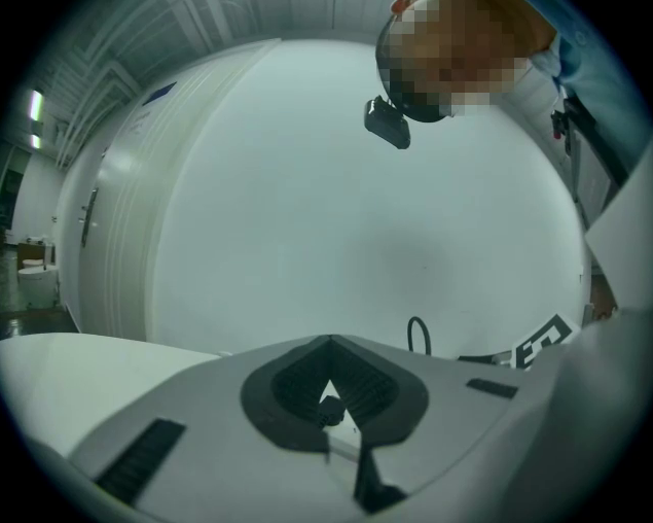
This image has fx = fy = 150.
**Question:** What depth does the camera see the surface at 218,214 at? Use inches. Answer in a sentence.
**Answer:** Looking through the camera, the surface at 218,214 is about 11.4 in away.

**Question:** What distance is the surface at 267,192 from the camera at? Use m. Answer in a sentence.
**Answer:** The surface at 267,192 is at a depth of 0.288 m.

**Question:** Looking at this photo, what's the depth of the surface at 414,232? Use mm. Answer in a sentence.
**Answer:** Relative to the camera, the surface at 414,232 sits at a depth of 288 mm.

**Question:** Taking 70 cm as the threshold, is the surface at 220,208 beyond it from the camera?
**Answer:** No

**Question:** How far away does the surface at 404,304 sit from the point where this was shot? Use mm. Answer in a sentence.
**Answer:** The surface at 404,304 lies at roughly 293 mm from the camera.

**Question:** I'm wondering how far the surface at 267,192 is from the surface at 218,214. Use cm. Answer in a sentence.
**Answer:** The Euclidean distance from the surface at 218,214 to the surface at 267,192 measures 12.2 cm.

